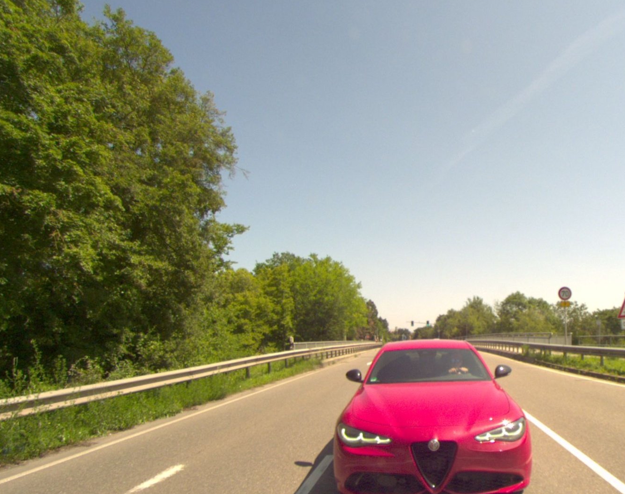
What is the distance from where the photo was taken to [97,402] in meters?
8.20

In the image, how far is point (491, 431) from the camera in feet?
10.7

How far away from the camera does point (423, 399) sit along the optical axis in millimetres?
4145

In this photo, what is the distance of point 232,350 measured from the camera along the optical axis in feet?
59.8

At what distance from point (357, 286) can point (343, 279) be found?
13388 millimetres

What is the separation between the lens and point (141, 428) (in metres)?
8.53

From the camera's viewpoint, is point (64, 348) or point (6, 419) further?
point (64, 348)

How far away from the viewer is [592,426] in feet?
19.2

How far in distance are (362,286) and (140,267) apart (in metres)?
65.4

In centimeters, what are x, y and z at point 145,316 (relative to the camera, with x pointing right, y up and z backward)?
(-518, -240, -1578)

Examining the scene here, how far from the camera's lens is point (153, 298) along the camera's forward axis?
16428mm

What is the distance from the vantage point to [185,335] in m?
15.8

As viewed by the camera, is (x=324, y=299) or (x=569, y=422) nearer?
(x=569, y=422)

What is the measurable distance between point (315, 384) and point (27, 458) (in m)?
9.16

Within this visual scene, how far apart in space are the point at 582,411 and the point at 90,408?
8.79 metres

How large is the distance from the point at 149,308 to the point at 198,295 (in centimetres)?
198

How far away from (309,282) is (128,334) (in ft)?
162

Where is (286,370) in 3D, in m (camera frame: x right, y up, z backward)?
(-1.02, -5.07, -18.06)

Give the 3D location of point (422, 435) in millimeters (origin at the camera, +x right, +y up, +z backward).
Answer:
(898, -1565, -3315)

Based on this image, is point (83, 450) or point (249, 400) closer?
point (83, 450)

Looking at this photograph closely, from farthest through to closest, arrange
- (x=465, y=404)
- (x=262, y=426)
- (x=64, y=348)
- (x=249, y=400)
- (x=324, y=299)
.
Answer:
(x=324, y=299)
(x=64, y=348)
(x=249, y=400)
(x=262, y=426)
(x=465, y=404)

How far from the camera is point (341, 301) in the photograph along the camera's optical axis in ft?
209

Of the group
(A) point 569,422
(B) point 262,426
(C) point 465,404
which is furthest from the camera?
(B) point 262,426
